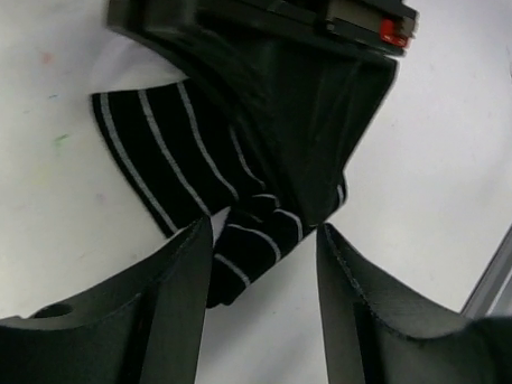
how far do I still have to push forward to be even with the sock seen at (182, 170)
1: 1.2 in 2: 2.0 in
2

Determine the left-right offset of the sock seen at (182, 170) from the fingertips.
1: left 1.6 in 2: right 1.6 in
1

